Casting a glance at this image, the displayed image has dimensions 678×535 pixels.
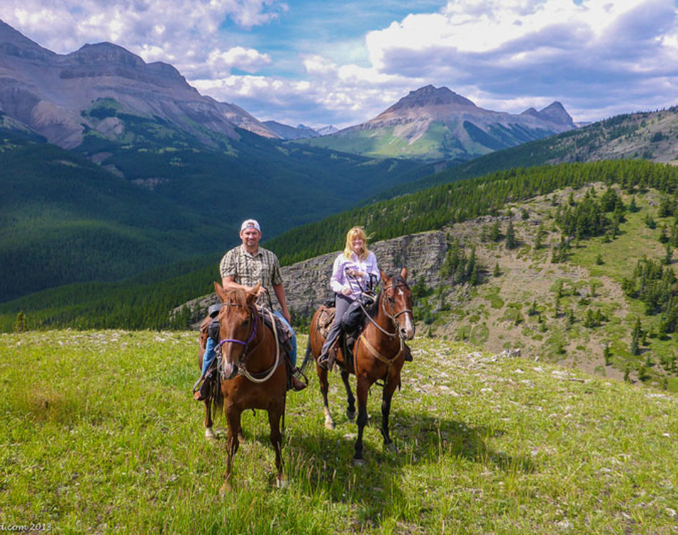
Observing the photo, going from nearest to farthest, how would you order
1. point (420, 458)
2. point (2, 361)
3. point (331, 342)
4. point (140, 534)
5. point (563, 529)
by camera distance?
1. point (140, 534)
2. point (563, 529)
3. point (420, 458)
4. point (331, 342)
5. point (2, 361)

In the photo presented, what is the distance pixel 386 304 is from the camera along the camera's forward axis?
8484 millimetres

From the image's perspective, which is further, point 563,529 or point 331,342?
point 331,342

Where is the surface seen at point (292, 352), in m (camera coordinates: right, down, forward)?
(-1.12, 2.04, 8.41)

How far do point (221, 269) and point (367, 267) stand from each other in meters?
4.01

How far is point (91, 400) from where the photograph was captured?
369 inches

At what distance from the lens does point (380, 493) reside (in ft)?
24.3

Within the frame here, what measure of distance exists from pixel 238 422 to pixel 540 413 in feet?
32.0

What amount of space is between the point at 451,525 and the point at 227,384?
501cm

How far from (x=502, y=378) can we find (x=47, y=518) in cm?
1507

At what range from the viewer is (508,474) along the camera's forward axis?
8.18 m

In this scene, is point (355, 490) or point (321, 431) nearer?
point (355, 490)

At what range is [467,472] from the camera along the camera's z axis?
8.12 m

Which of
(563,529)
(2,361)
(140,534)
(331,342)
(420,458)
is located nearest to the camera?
(140,534)

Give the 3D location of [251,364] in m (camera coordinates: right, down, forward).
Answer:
(-1.71, 1.91, 6.91)

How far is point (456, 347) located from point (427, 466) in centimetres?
1338

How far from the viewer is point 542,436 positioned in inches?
387

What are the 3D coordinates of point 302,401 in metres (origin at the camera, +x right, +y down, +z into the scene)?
(-1.18, 4.40, 11.58)

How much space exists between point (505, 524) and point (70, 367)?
13678 mm

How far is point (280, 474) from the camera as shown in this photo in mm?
7316

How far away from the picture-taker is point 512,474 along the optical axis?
7930mm

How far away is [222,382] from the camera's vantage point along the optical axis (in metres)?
7.05
